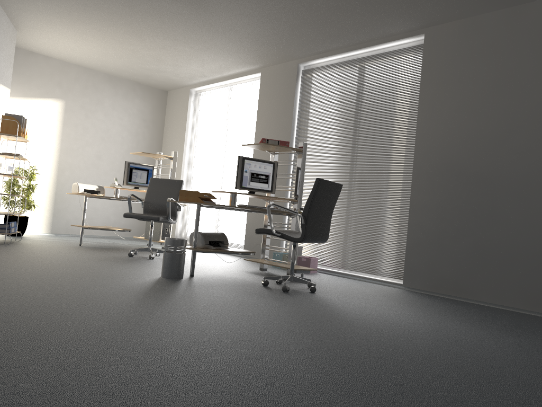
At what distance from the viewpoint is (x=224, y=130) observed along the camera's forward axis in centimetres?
825

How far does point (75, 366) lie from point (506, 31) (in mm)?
4885

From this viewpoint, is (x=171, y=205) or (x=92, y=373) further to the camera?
(x=171, y=205)

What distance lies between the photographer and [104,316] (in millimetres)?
2684

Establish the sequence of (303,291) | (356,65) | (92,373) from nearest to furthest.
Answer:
(92,373)
(303,291)
(356,65)

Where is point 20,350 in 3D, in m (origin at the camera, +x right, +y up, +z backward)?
(-1.04, -0.61, -1.95)

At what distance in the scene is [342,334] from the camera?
9.17 ft

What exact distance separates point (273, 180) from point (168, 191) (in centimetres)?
164

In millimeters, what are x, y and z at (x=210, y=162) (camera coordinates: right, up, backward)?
(-1087, 742, -8493)

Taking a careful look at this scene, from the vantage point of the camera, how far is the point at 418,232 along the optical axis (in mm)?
5218

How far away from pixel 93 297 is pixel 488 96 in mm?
4166

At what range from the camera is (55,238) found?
751cm

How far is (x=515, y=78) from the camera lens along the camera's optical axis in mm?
4627

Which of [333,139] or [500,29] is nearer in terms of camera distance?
[500,29]

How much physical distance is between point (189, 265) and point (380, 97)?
123 inches

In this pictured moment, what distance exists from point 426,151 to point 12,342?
14.6ft

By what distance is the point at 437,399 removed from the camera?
1855mm

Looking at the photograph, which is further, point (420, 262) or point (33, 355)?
point (420, 262)

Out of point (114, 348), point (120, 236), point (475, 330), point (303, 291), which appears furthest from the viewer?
point (120, 236)

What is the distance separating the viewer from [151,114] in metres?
9.24

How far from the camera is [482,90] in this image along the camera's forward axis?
15.9ft

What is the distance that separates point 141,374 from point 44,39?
6.75 m

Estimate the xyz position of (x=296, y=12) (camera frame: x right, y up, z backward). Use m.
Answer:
(0.29, 2.16, -5.32)
